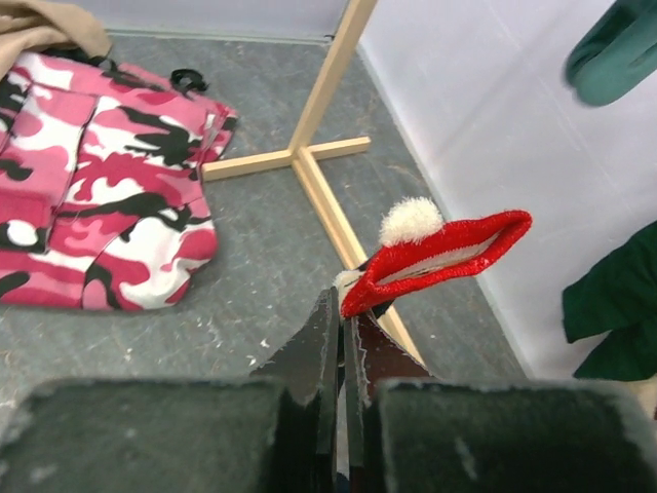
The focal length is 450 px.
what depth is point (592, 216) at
The camera is separated from point (592, 216) by 0.538 m.

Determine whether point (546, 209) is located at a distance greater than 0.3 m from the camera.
Yes

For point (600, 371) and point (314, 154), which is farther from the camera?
When point (600, 371) and point (314, 154) are compared by camera distance, the farther is point (314, 154).

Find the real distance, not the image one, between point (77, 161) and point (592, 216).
The actual distance between point (77, 161) and point (592, 216) is close to 0.613 m.

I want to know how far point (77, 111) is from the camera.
The range from the camera to point (77, 111) is 0.525 m.

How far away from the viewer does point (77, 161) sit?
From where the picture was taken, point (77, 161) is about 0.503 m away.

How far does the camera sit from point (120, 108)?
The estimated depth of point (120, 108) from the camera is 0.544 m.

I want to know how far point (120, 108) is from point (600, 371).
Point (120, 108) and point (600, 371) sit about 0.644 m from each other.

